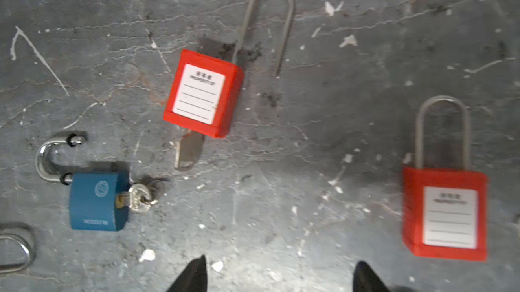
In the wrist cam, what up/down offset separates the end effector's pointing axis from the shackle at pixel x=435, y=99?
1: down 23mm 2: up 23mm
2: up 23mm
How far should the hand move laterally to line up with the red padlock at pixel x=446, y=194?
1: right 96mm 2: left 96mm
1: right 96mm
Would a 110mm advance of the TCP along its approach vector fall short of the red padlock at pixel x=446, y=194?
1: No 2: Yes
1: No
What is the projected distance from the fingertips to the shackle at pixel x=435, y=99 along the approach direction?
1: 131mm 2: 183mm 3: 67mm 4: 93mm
4: 93mm
